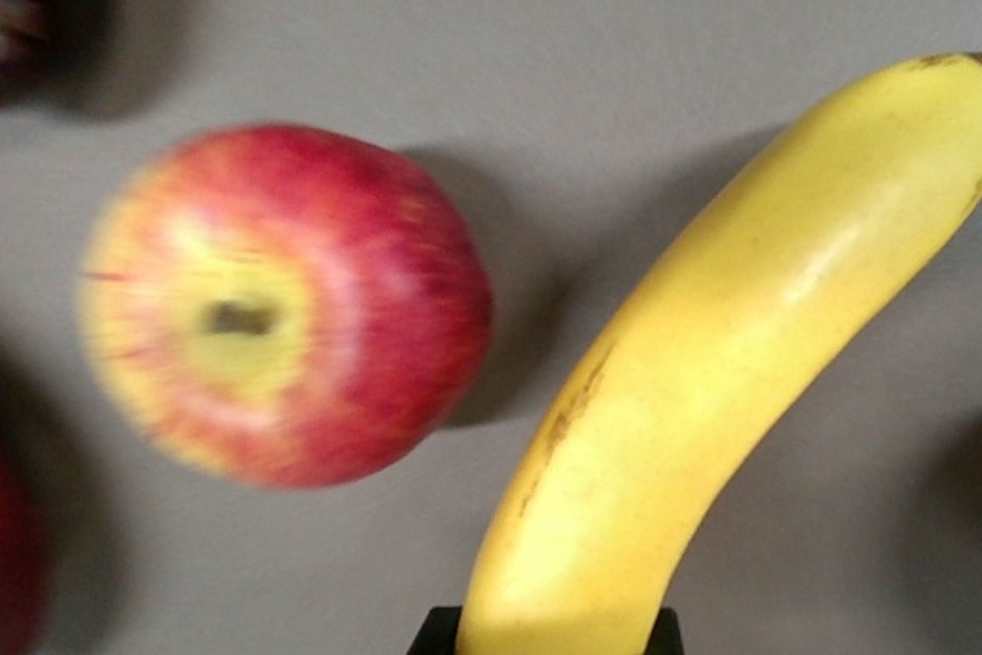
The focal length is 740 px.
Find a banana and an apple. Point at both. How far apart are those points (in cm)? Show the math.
Banana: pixel (833, 216), depth ≈ 12.5 cm
Apple: pixel (287, 291), depth ≈ 12.6 cm
Offset in the image plane ≈ 9.4 cm
Depth offset = 12.6 − 12.5 = 0.1 cm
Total distance = √(offset in the image plane² + depth offset²) = √(9.4² + 0.1²) = 9.4 cm
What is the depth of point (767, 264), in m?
0.126
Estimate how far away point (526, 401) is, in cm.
19.2
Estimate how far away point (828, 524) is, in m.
0.193
